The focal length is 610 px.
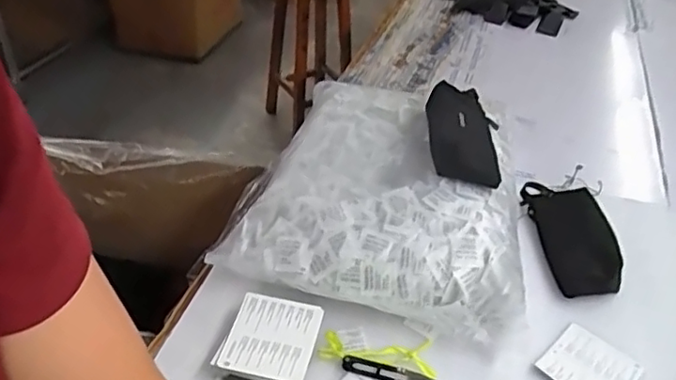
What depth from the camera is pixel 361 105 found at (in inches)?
35.86

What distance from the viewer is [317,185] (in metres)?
0.778

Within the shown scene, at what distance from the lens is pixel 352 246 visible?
0.715 m

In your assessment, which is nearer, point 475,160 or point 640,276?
point 475,160

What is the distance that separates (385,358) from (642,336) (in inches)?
19.93

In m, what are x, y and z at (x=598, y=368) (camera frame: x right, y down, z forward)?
(0.294, 0.201, 0.692)

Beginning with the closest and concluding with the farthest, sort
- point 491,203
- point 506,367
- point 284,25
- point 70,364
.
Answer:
point 70,364, point 506,367, point 491,203, point 284,25

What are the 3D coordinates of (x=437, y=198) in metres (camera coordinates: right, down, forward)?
(0.123, 0.011, 0.757)

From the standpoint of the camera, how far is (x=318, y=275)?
2.353ft

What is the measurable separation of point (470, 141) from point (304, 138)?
0.759 feet

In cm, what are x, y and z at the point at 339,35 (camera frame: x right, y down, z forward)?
(0.6, -64.5, 255.6)

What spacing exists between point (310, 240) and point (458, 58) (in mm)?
772

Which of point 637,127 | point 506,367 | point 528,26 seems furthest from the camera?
point 528,26

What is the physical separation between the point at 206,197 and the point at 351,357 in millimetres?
709

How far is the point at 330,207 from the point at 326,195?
0.028 metres

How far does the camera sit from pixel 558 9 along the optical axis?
1592 millimetres

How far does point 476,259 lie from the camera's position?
70.2 cm

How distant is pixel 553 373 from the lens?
0.682 metres

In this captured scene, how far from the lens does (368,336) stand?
0.704 metres

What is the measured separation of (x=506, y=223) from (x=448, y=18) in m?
0.904

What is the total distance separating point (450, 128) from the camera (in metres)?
0.831

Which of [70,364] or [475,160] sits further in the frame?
[475,160]

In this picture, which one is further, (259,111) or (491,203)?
(259,111)
